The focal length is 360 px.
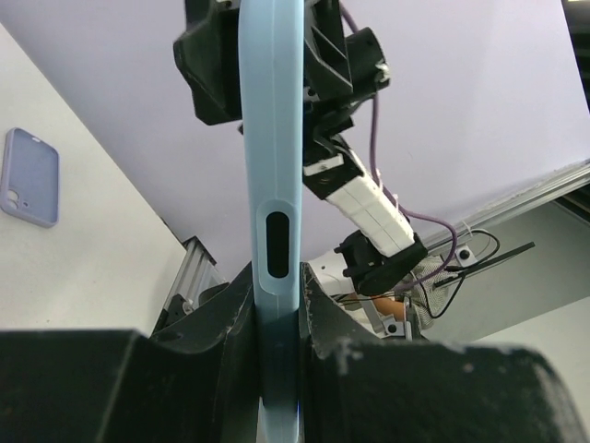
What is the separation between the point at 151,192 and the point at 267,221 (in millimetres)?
829

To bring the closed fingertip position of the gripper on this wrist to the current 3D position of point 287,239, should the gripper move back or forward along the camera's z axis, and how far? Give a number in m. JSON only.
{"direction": "back", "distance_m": 0.069}

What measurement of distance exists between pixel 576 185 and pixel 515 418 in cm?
102.2

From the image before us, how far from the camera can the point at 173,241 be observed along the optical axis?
0.810 m

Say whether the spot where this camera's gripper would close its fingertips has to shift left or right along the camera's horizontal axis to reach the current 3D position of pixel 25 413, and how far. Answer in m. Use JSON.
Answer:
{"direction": "left", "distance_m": 0.017}

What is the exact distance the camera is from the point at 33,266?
1.512 feet

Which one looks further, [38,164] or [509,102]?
[509,102]

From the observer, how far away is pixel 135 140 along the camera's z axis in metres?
0.780

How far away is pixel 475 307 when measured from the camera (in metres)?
2.811

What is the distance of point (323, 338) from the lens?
0.073 metres

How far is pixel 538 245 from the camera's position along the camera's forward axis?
3036 millimetres

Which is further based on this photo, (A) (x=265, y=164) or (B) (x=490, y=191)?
(B) (x=490, y=191)

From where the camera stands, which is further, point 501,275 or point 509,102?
point 501,275

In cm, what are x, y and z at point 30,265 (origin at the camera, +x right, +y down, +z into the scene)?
(-33.6, 5.1, 45.9)

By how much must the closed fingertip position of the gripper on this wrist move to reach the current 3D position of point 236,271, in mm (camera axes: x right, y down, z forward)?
(-143, 103, 800)

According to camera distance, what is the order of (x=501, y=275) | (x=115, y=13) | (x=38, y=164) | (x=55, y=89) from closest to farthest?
(x=38, y=164)
(x=115, y=13)
(x=55, y=89)
(x=501, y=275)

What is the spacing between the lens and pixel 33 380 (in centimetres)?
3.1

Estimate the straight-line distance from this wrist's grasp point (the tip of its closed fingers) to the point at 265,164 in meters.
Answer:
0.082

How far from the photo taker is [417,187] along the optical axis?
0.863 metres

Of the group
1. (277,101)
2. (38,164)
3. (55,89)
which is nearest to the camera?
(277,101)

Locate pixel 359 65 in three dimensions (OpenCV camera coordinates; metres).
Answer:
(0.058, -0.140, 0.315)

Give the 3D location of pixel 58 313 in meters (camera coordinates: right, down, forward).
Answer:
(-0.303, 0.113, 0.463)

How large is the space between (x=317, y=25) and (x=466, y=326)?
293.2 centimetres

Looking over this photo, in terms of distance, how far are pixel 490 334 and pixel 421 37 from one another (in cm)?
247.9

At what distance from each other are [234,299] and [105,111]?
0.794 metres

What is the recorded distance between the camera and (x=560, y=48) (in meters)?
0.734

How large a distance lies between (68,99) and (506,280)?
3144 mm
